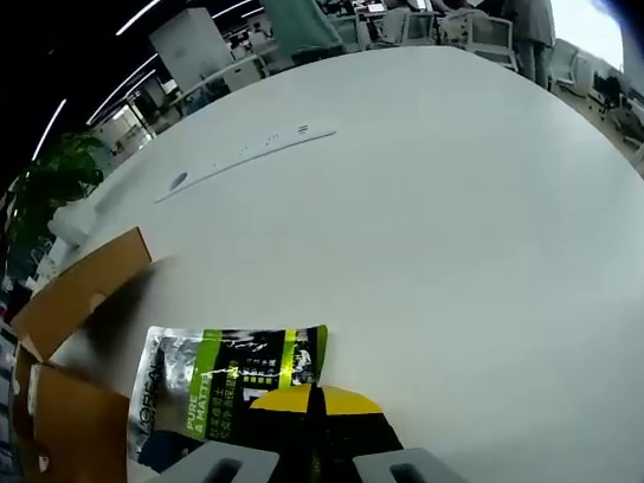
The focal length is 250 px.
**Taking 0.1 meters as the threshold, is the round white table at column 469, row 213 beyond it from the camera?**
Yes

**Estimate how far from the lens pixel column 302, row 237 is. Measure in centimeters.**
It's 18.5 centimeters away.

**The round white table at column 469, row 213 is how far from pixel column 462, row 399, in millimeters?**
roughly 121 millimeters

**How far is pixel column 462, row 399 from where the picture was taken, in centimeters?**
Maybe 8.9 centimeters.

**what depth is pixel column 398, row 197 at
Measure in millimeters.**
It's about 182 millimeters away.

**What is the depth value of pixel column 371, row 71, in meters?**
0.433 meters or so.

